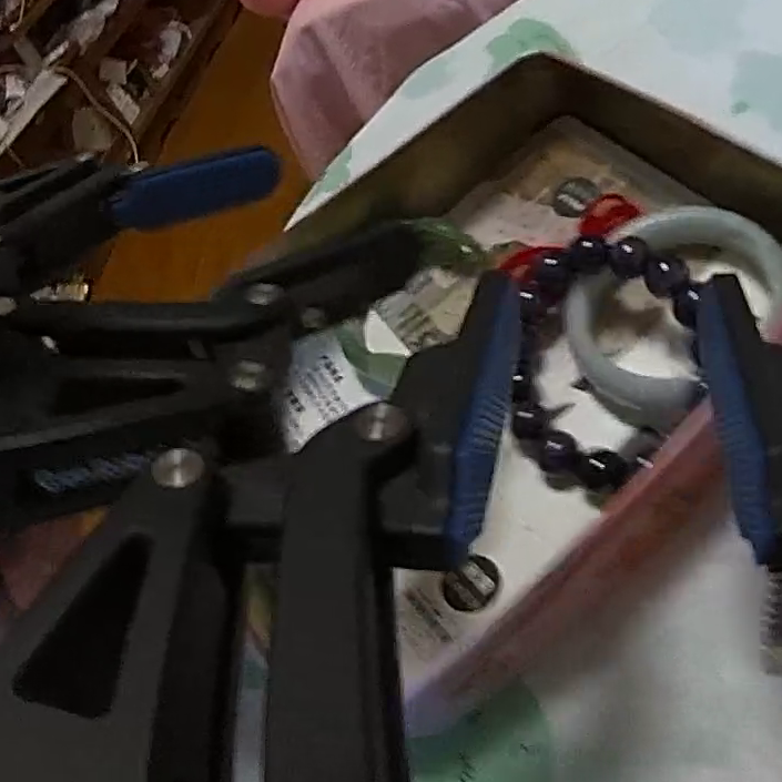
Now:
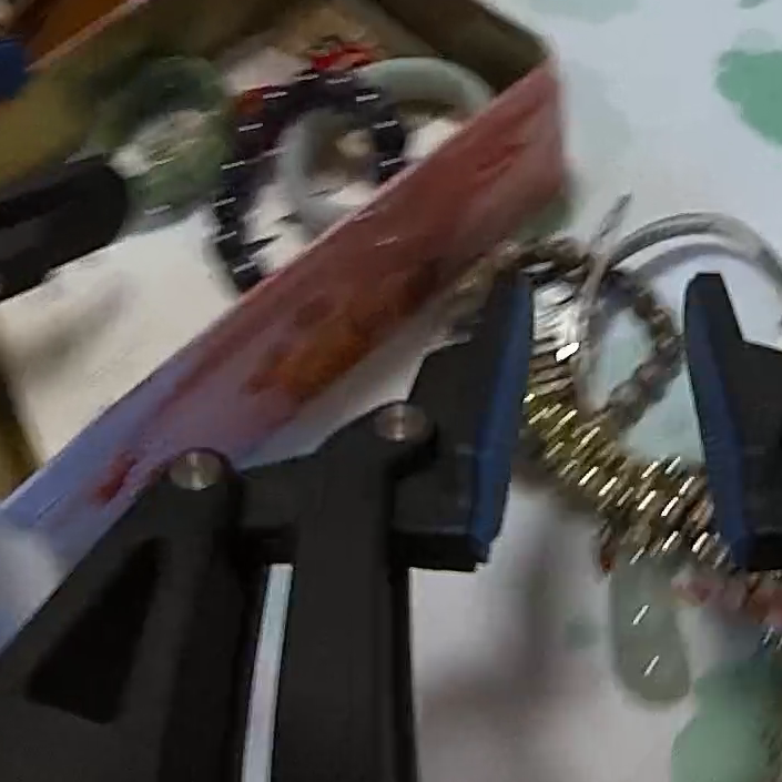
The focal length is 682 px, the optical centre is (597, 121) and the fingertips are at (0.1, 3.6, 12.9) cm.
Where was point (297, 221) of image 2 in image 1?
[589, 386]
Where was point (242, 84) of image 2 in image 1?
[488, 239]
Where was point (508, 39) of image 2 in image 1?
[777, 180]
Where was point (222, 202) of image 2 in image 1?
[507, 375]
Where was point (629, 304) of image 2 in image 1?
out of view
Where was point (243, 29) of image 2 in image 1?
[473, 177]
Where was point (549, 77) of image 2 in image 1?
out of view
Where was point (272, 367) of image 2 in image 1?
[625, 550]
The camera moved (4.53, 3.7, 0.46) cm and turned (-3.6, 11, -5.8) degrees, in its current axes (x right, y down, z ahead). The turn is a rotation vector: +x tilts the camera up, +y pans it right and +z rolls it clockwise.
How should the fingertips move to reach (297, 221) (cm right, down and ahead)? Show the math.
In image 1: (589, 386)
Lens distortion: too large to triangulate
Estimated depth ≈ 19.9 cm
Right of the camera ≈ -9.5 cm
Down from the camera ≈ 3.2 cm
From the fingertips = (right, down, depth) − fingertips = (-9.5, 3.2, 19.9) − (0.1, 3.6, 12.9) = (-9.6, -0.4, 7.0) cm
Between the fingers? no
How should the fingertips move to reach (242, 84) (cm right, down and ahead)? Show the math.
In image 1: (488, 239)
Lens distortion: too large to triangulate
Estimated depth ≈ 24.2 cm
Right of the camera ≈ -14.0 cm
Down from the camera ≈ -1.4 cm
From the fingertips = (right, down, depth) − fingertips = (-14.0, -1.4, 24.2) − (0.1, 3.6, 12.9) = (-14.1, -5.0, 11.3) cm
Between the fingers? no
